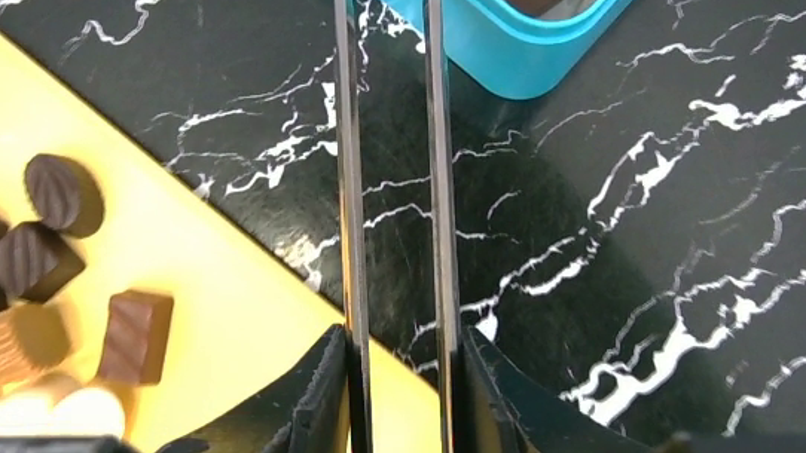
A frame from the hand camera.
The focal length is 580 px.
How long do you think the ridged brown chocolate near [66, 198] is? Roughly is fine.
Estimated 4 cm.
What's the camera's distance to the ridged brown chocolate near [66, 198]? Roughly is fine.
Approximately 23 cm.
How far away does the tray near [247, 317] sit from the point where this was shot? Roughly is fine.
Around 23 cm.
